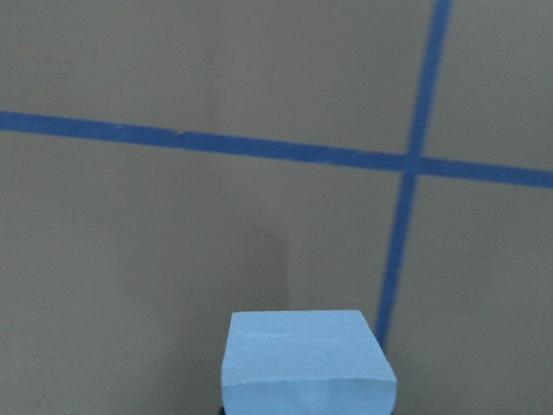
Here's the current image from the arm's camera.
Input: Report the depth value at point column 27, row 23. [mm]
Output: ~204 mm
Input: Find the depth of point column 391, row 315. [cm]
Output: ~24.1 cm
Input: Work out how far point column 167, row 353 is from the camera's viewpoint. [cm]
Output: ~23.2 cm
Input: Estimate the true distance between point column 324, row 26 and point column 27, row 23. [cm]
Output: ~15.4 cm
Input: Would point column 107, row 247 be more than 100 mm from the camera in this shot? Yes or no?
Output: yes
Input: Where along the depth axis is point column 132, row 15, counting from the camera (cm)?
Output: ~20.7 cm
